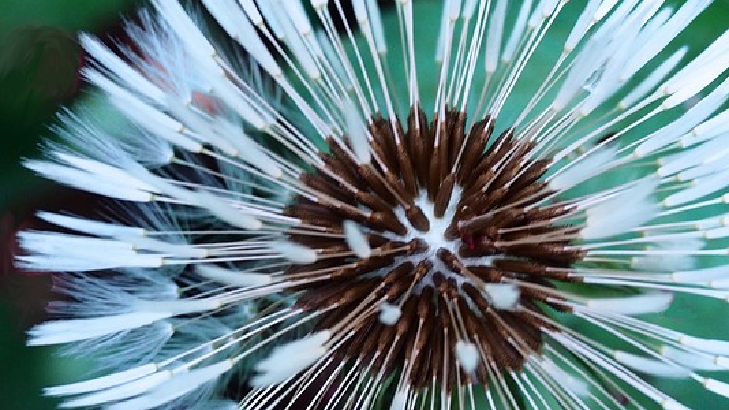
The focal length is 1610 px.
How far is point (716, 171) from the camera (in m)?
0.069
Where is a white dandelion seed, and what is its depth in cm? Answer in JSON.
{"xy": [426, 256], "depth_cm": 7.0}
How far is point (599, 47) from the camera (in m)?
0.070
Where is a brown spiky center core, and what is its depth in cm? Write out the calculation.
Position in the image: (433, 250)
Edges: (288, 209), (567, 278)
Size in pixels = √((567 - 288)² + (278 - 209)²) = 287 px
True size ≈ 1.3 cm
Distance = focal length × true size / size in pixels = 1610 × 1.3 / 287 = 7.3 cm
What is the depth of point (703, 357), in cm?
6.7
